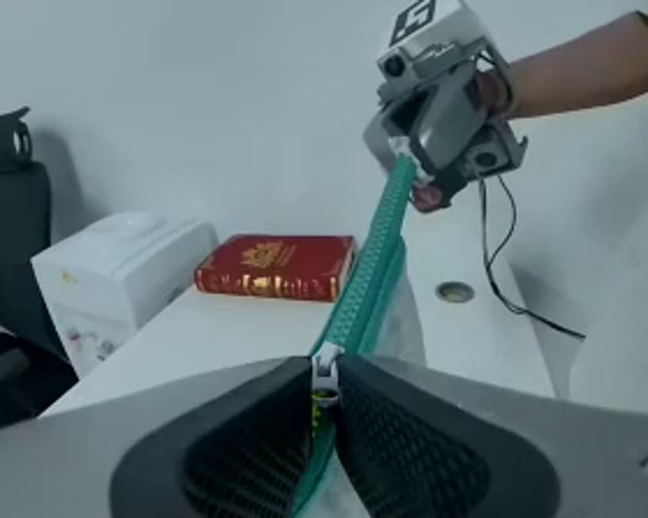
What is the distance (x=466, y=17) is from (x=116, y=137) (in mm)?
898

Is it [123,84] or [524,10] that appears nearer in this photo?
[524,10]

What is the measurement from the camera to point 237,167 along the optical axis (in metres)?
0.750

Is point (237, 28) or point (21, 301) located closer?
point (237, 28)

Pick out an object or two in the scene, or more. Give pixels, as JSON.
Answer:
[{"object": "green zipper", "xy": [376, 257]}]

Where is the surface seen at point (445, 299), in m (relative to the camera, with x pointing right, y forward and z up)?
(0.209, 0.599, -0.074)

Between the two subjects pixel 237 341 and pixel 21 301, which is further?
pixel 21 301

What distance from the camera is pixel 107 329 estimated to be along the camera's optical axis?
2.170 feet

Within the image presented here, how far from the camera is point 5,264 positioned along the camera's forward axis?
83.9 centimetres

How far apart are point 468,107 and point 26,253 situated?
107.7cm

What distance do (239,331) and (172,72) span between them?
585 mm

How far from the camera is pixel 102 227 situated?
74.4cm

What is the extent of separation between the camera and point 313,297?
62.3 cm

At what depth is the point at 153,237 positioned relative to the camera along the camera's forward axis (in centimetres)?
70.9

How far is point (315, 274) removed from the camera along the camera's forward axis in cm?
63.2

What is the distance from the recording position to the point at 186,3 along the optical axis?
601 millimetres

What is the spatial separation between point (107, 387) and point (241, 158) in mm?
509

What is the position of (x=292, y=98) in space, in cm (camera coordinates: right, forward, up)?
(-6.4, 64.4, 31.7)
